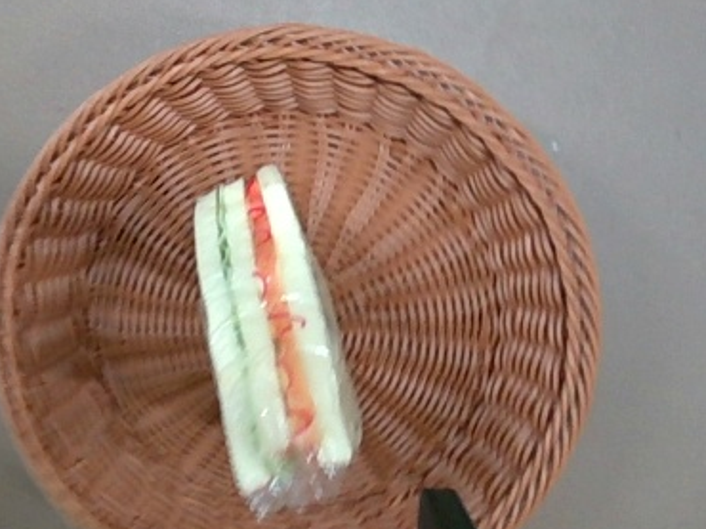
At which pixel can you see the basket, and how far away, in centimeters? If it isn't there, say "n/a". Answer: (x=485, y=367), 40.3 cm
Where in the image do you see the sandwich, and how far from the camera (in centimeters)? If it isn't there, say "n/a". Answer: (x=275, y=344), 30.7 cm
Taking 25 cm as the threshold, is the spot at (x=409, y=153) beyond it from the camera? Answer: Yes.
Can you tell how far the spot at (x=44, y=54) is from the camera? Tell me briefly. Answer: Maybe 37.3 cm.
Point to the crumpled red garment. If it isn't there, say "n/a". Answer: n/a
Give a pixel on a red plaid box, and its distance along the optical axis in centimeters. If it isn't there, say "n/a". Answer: n/a
